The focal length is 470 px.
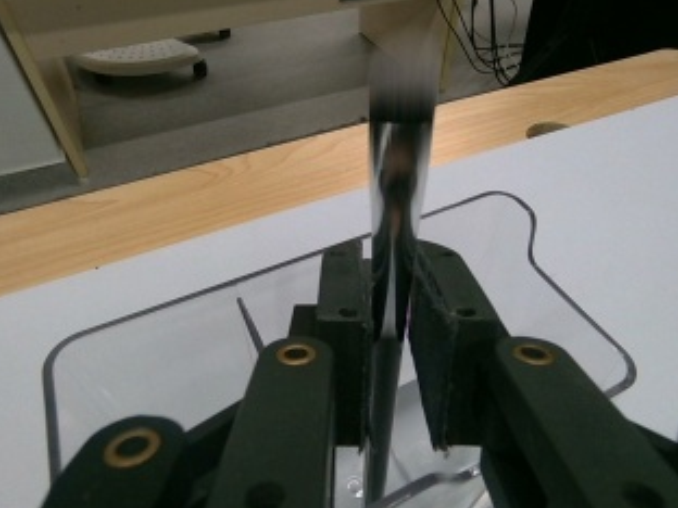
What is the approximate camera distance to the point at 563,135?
345mm

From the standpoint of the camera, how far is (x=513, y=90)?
1.420 feet

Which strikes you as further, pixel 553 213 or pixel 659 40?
pixel 659 40

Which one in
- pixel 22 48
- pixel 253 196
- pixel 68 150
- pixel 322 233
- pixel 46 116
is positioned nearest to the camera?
pixel 322 233

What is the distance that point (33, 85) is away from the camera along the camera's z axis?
1102 mm

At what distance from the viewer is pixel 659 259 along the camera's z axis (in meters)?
0.259

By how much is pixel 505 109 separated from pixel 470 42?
1.601m

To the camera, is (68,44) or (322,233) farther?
(68,44)

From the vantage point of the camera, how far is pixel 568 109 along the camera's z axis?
0.410 meters

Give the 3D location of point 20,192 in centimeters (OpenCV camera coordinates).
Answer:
(-83.4, -16.2, 122.9)

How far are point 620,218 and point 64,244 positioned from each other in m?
0.340

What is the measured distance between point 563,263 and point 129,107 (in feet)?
5.306

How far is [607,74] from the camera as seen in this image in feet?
1.504

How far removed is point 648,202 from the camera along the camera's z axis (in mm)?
293

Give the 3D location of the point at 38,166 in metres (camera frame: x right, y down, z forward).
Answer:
(-0.780, -0.228, 1.216)

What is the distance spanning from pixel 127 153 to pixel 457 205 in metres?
1.440

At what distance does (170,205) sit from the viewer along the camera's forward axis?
1.042 ft

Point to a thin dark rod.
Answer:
[398, 166]
